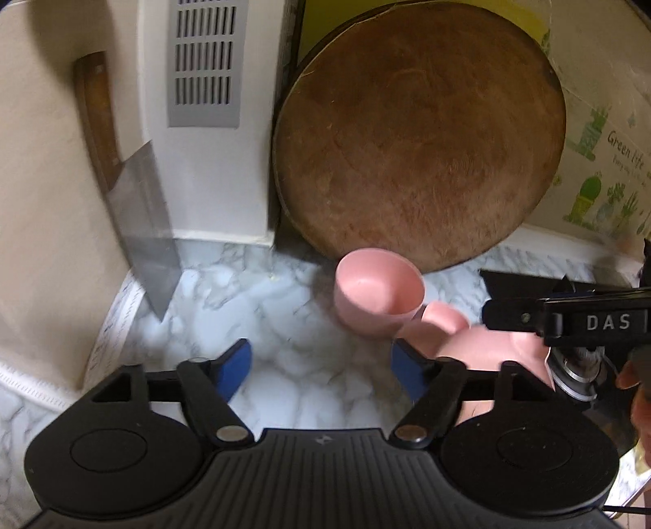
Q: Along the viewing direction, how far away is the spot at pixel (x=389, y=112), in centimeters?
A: 26.5 centimeters
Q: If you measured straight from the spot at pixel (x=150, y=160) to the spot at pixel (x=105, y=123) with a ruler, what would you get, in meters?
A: 0.099 meters
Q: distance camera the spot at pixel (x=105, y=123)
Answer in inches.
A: 6.9 inches
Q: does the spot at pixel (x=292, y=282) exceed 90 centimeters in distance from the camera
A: nope
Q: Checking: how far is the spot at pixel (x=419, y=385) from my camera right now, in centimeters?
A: 10.3 centimeters
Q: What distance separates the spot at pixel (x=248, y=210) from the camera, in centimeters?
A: 36.1 centimeters
